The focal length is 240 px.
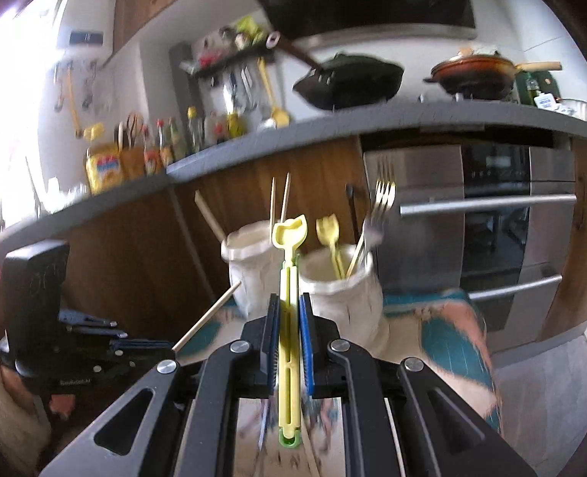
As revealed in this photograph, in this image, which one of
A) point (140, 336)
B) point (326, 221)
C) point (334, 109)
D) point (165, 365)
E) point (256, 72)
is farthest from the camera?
point (256, 72)

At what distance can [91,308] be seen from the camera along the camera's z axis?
1.016 ft

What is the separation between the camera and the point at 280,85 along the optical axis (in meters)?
0.88

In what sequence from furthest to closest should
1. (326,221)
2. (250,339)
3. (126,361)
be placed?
1. (326,221)
2. (126,361)
3. (250,339)

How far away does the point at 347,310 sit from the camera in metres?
0.20

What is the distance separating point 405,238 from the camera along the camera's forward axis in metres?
0.44

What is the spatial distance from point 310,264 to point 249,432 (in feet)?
0.64

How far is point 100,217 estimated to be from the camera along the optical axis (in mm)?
354

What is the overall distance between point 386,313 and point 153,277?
493 mm

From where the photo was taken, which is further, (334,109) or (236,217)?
(334,109)

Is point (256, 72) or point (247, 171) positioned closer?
point (247, 171)

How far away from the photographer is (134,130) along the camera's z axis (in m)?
0.77

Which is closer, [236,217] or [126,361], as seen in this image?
[126,361]

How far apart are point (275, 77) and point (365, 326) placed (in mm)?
1050

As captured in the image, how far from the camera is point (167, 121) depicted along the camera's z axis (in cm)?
88.6

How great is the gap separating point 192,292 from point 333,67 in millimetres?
705

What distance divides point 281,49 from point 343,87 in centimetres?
23.2

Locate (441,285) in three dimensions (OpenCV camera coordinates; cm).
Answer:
(34.4, 10.7, 45.9)

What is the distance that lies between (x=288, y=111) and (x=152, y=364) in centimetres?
102.3

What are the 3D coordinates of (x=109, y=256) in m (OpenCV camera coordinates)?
(-0.374, 0.035, 0.371)

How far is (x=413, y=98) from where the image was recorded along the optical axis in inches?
29.57

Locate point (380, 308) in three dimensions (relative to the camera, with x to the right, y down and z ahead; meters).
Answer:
(0.089, 0.070, 0.220)

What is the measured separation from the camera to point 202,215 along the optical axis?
56.6 cm
